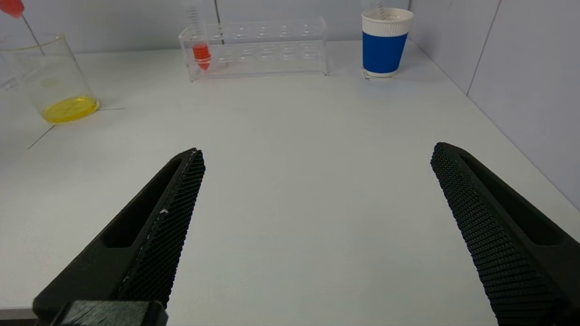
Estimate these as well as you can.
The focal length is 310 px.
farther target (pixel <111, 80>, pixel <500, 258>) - pixel <111, 80>
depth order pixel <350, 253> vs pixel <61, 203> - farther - pixel <61, 203>
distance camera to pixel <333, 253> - 25cm
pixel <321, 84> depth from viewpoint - 49cm
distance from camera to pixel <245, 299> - 22cm
